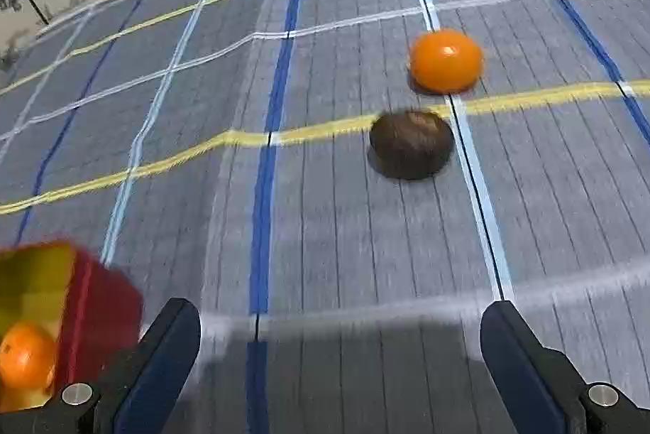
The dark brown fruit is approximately 0.04 m in width.
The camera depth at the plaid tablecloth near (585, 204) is 0.17 m.
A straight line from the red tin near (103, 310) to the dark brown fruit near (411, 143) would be 0.16 m long.
